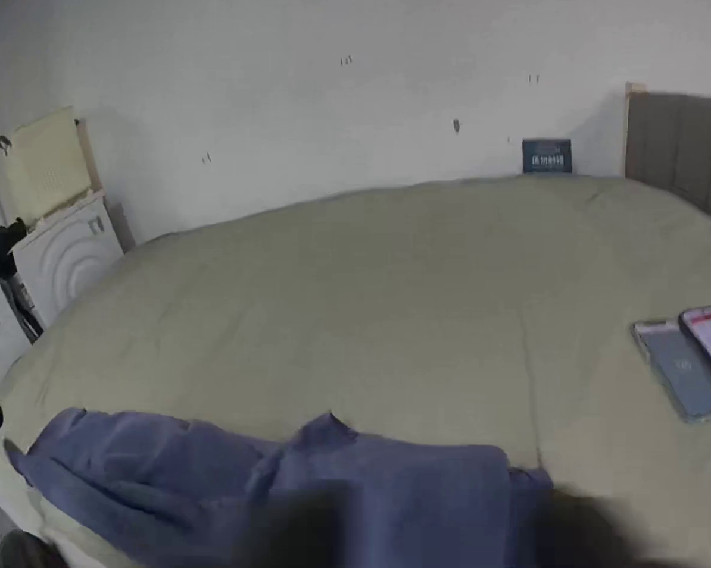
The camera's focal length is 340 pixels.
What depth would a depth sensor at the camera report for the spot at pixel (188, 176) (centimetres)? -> Roughly 134.7 cm from the viewpoint.
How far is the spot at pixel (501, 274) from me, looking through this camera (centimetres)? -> It's roughly 45.6 cm from the lens.
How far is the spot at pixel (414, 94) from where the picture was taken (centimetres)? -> It's roughly 102.8 cm from the lens.
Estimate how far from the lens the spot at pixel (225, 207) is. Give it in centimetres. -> It's 137.4 cm away.
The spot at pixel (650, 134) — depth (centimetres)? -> Approximately 65.7 cm.
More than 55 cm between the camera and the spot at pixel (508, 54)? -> Yes.
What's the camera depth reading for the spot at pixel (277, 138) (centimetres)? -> 119.8 cm from the camera.
